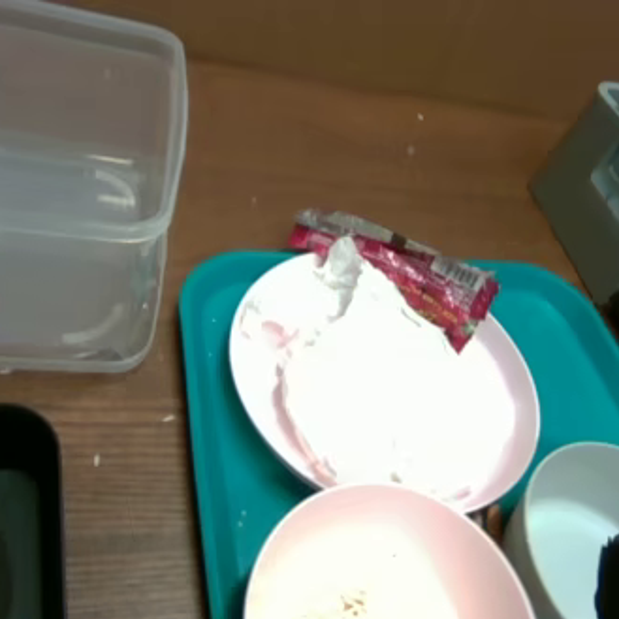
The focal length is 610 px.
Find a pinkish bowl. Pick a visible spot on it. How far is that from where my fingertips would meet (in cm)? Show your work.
Where the fingertips would meet: at (302, 556), depth ≈ 9.5 cm
Pinkish bowl: at (392, 563), depth ≈ 28.2 cm
Forward = object depth − fingertip depth = 28.2 − 9.5 = 18.7 cm
Right of the fingertips ≈ 4.0 cm
Down from the fingertips ≈ 7.0 cm
Distance = √(forward² + right² + down²) = √(18.7² + 4.0² + 7.0²) = 20.4 cm
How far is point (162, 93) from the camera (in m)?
0.370
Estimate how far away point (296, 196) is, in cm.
47.1
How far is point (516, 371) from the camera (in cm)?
37.7
